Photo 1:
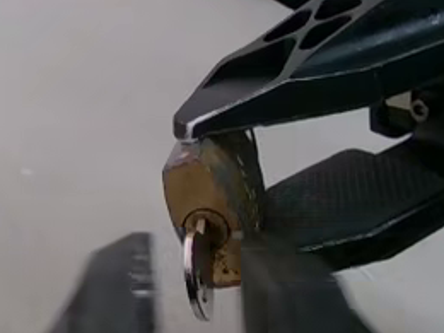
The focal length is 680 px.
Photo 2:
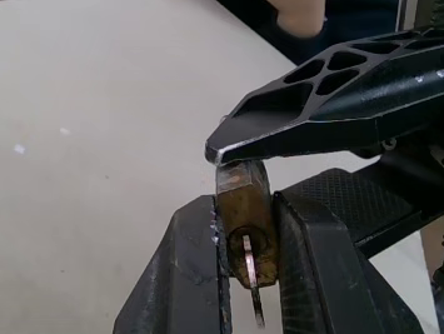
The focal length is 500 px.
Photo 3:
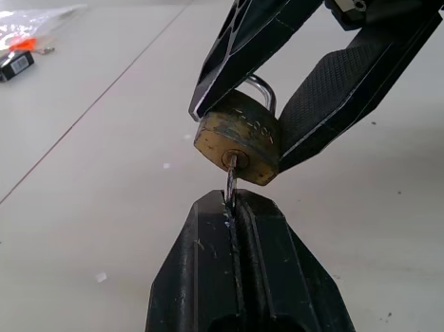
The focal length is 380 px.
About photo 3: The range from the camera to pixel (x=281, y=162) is 10.8 cm.
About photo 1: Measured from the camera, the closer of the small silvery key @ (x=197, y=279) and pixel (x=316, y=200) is the small silvery key @ (x=197, y=279).
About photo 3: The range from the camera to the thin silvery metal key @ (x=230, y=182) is 9.6 cm.
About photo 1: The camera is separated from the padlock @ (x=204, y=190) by 11.0 cm.
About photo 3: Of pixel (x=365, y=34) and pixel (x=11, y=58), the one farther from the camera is pixel (x=11, y=58).
